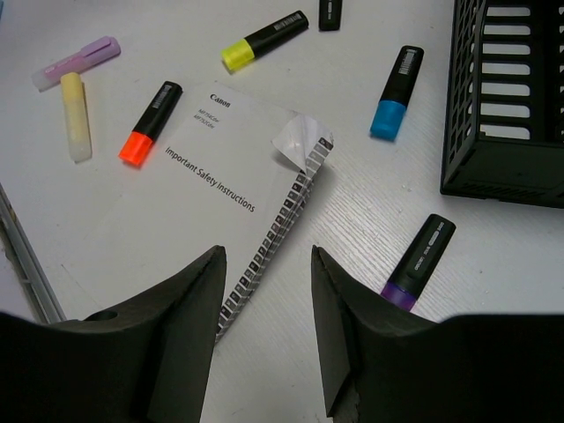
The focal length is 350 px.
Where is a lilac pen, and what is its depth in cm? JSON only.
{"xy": [100, 50], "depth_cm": 42.9}
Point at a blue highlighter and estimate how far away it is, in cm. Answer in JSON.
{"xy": [394, 100], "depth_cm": 33.2}
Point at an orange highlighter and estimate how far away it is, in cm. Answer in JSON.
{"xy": [134, 153], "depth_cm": 37.0}
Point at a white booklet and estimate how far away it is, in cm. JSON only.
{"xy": [226, 182], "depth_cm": 34.0}
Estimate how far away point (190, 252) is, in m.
0.33
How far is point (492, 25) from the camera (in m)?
0.35
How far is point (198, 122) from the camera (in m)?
0.38
